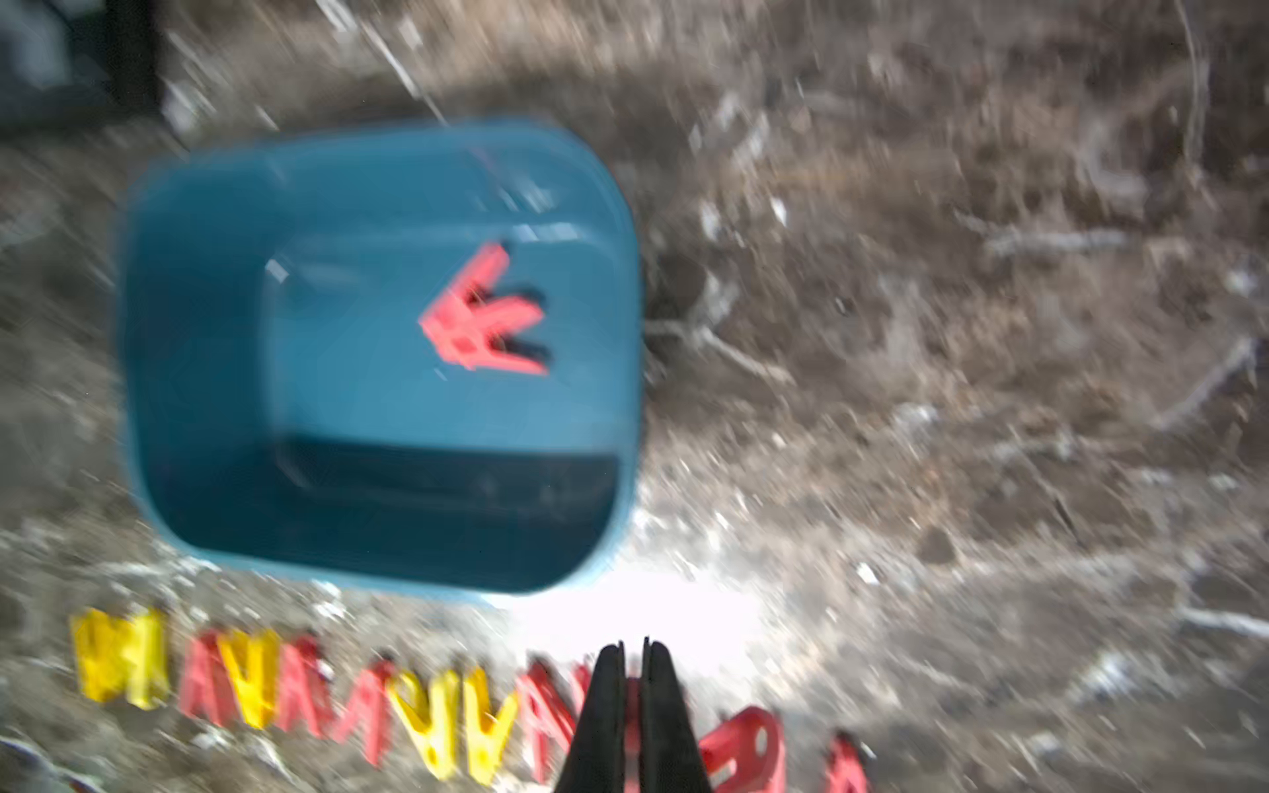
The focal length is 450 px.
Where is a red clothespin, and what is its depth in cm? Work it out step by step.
Pixel: (464, 323)
Edges: (440, 355), (529, 300)
Size in the image = sqrt((529 - 440)**2 + (355 - 300)**2) = 105 px
True size ~ 5.5 cm
Depth = focal length * true size / size in the image = 450 * 5.5 / 105 = 23.6 cm
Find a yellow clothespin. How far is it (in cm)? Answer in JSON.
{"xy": [486, 728], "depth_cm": 24.2}
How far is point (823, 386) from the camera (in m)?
0.202
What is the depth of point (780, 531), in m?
0.210
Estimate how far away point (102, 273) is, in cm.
29.3
